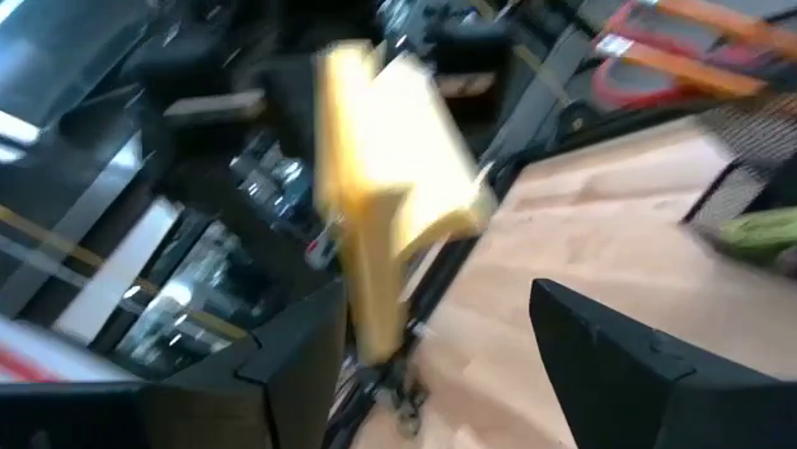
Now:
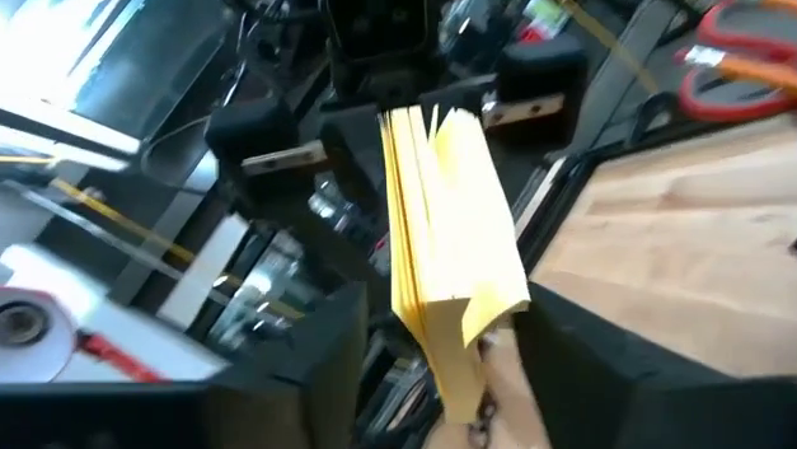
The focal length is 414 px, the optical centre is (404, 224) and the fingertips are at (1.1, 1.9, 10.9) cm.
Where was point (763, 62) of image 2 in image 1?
[665, 54]
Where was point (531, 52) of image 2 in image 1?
[464, 30]
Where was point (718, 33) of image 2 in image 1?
[625, 28]
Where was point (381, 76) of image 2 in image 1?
[322, 31]
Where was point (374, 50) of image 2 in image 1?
[316, 6]
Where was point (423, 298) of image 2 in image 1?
[361, 184]
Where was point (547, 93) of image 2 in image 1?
[478, 71]
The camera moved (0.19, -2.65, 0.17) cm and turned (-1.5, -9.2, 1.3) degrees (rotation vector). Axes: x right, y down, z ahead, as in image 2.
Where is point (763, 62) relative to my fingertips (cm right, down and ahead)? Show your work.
In image 1: (665, 54)
Lens distortion: small
Without the rotation = (665, 54) rotated by (1.5, 9.2, -1.3) degrees = (769, 11)
Parallax in y = 11 − 62 = -51 px
Pixels from centre = 11 − 224 = -213 px
Depth = (focal length × move down − pixels from centre × move ahead) ÷ parallax = (414 × (-2.65) − (-213) × 0.17) ÷ (-51) = (-1097.1 − (-36.21)) ÷ (-51) = -1060.89 ÷ (-51) = 20.8 cm
Right of the camera ≈ 18.2 cm
Down from the camera ≈ -8.2 cm
Offset = (right, down, depth) − fingertips = (18.2, -8.2, 20.8) − (1.1, 1.9, 10.9) = (17.1, -10.1, 9.9) cm
If I closed now, would that point be between the fingertips? no
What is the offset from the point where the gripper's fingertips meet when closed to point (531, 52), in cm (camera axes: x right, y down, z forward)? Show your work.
In image 1: (464, 30)
Lens distortion: small
Without the rotation = (464, 30) rotated by (1.5, 9.2, -1.3) degrees = (531, 7)
Parallax in y = 7 − 52 = -45 px
Pixels from centre = 7 − 224 = -217 px
Depth = (focal length × move down − pixels from centre × move ahead) ÷ parallax = (414 × (-2.65) − (-217) × 0.17) ÷ (-45) = (-1097.1 − (-36.89)) ÷ (-45) = -1060.21 ÷ (-45) = 23.6 cm
Right of the camera = (x − centre x) × depth ÷ focal length = (531 − 404) × 23.6 ÷ 414 = 7.2 cm
Down from the camera = (y − centre y) × depth ÷ focal length = (52 − 224) × 23.6 ÷ 414 = -9.8 cm
Offset = (right, down, depth) − fingertips = (7.2, -9.8, 23.6) − (1.1, 1.9, 10.9) = (6.1, -11.7, 12.7) cm
If I closed now, would that point be between the fingertips? no
